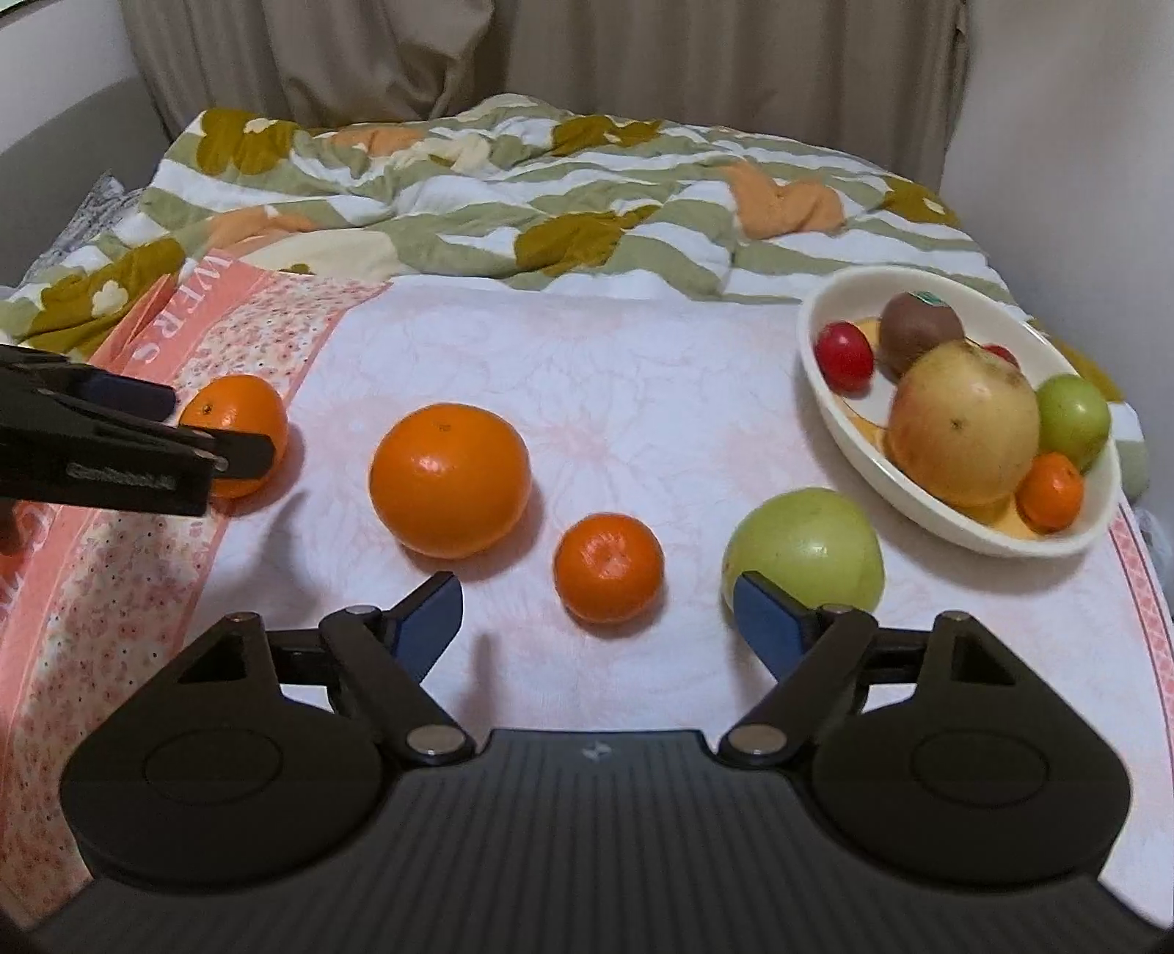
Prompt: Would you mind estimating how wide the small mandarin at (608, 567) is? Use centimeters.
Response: 3.6 centimeters.

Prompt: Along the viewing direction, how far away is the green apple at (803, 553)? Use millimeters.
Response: 155 millimeters.

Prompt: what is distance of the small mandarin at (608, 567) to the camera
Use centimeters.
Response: 17.0 centimeters.

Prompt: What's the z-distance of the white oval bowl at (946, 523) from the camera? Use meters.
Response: 0.176 meters.

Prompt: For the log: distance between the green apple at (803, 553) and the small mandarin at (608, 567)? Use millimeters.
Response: 61 millimeters.

